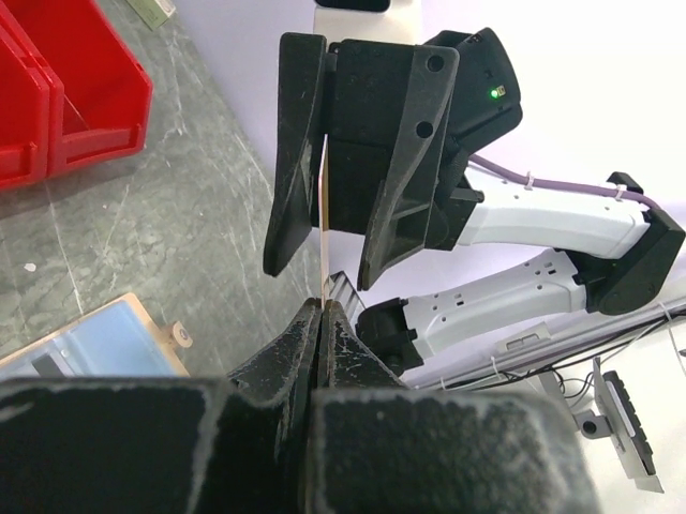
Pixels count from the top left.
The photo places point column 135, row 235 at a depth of 38.9 cm.
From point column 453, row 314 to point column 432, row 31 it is 47.1 cm.
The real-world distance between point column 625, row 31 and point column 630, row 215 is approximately 40.7 cm.
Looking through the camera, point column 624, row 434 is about 62.1 cm away.
